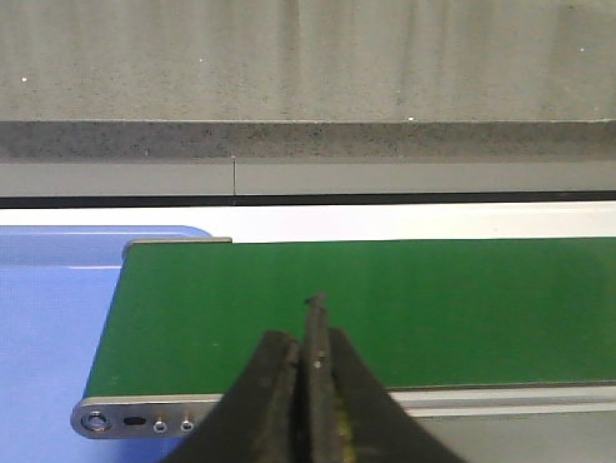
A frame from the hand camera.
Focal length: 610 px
What's the 3D distance the surface at (116, 436) to the surface at (200, 224), in cm?
29.3 centimetres
How far is the surface at (570, 424) from me, looking through this camera, in cm?
40.8 centimetres
Who's closer to the camera, the surface at (116, 436) or the surface at (200, 224)?
The surface at (116, 436)
From this vantage point, how far off is the surface at (240, 159), in cm?
61.0 centimetres
Is it the case that the surface at (416, 288) lies farther from the camera than the surface at (402, 124)? Answer yes or no.
No
Find the depth of the surface at (427, 274). Use cm.
43.2 centimetres
how far between the surface at (240, 159) and the surface at (416, 288)
Use cm.
26.2 centimetres
